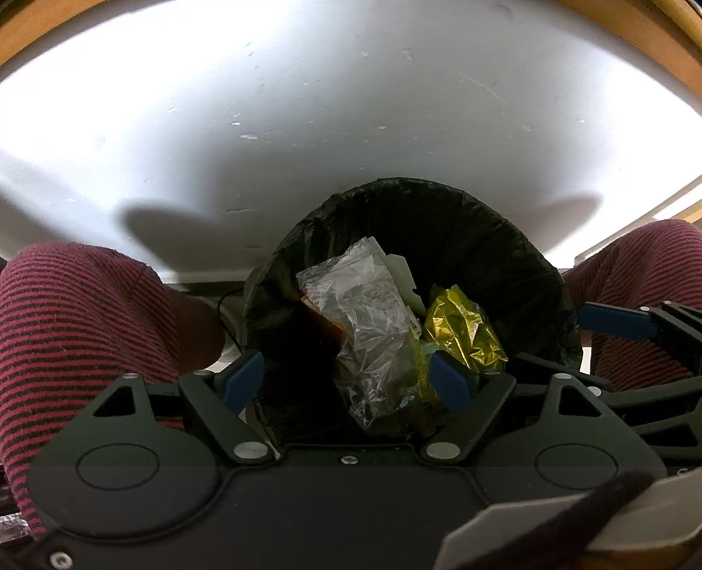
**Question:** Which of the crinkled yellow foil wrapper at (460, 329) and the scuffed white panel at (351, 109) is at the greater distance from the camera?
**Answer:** The crinkled yellow foil wrapper.

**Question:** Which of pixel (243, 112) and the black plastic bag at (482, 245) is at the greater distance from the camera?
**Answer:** The black plastic bag at (482, 245).

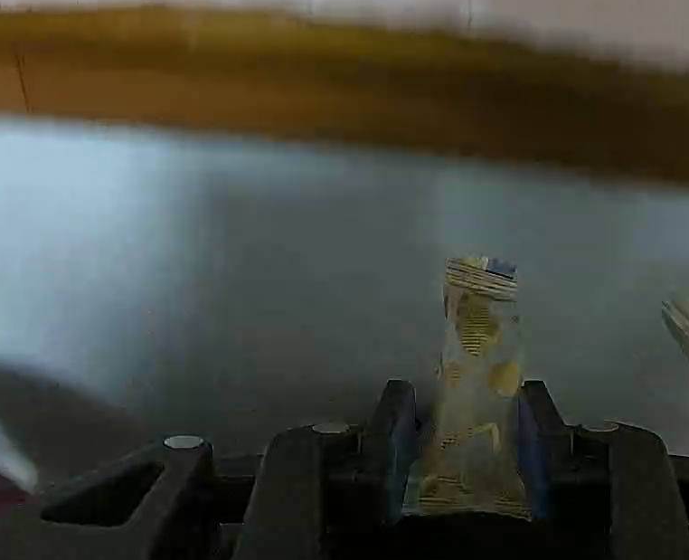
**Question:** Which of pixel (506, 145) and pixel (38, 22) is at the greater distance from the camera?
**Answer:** Pixel (506, 145).

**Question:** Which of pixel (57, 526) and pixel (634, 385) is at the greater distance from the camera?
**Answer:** Pixel (634, 385).

